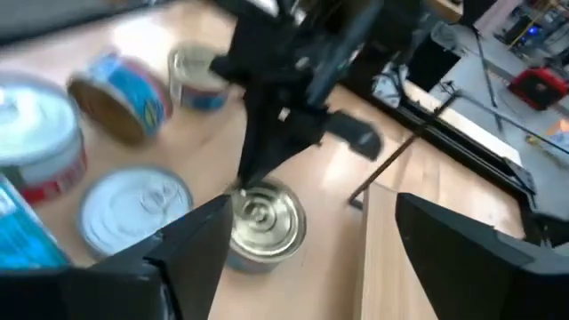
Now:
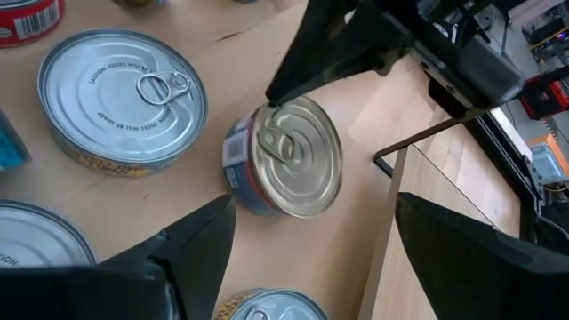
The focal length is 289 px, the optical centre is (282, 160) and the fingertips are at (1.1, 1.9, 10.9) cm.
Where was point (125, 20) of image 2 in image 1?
[128, 155]
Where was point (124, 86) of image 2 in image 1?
[132, 205]
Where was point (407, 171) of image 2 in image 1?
[372, 205]
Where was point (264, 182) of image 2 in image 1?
[239, 245]
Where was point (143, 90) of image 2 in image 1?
[145, 203]
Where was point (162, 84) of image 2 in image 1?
[158, 195]
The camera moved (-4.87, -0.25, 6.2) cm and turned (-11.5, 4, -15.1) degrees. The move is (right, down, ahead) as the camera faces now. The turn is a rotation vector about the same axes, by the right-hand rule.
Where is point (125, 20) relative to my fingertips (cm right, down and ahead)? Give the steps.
Match in image 1: (128, 155)
Lens distortion: small, but the point shifts too little to triangulate reliably
Estimated depth ≈ 21.2 cm
Right of the camera ≈ -11.7 cm
Down from the camera ≈ -10.4 cm
Offset = (right, down, depth) - fingertips = (-11.7, -10.4, 21.2) - (1.1, 1.9, 10.9) = (-12.8, -12.3, 10.3) cm
Between the fingers? no
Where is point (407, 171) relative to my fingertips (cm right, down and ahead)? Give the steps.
Match in image 1: (372, 205)
Lens distortion: small
Corrected for the turn = (372, 205) rotated by (11.5, -4, 15.1) degrees = (342, 165)
Parallax in x = 342 - 407 = -65 px
Pixels from centre = 342 - 282 = 60 px
Depth = (focal length · move right - pixels from centre · move ahead) / parallax = (289 · (-4.87) - 60 · 6.2) / (-65) = (-1407.43 - 372) / (-65) = -1779.43 / (-65) = 27.4 cm
Right of the camera = (x - centre x) · depth / focal length = (407 - 282) · 27.4 / 289 = 11.9 cm
Down from the camera = (y - centre y) · depth / focal length = (171 - 160) · 27.4 / 289 = 1.0 cm
Offset = (right, down, depth) - fingertips = (11.9, 1.0, 27.4) - (1.1, 1.9, 10.9) = (10.8, -0.9, 16.5) cm
Between the fingers? no
